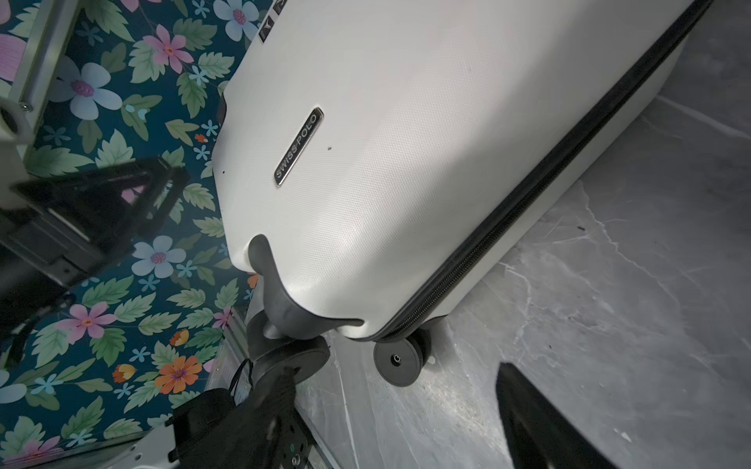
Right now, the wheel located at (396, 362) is 9.0 in from the gripper tips.
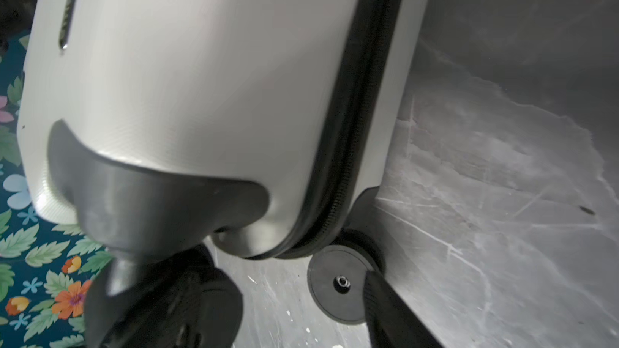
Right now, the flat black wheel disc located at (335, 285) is 5.4 in from the gripper tips.
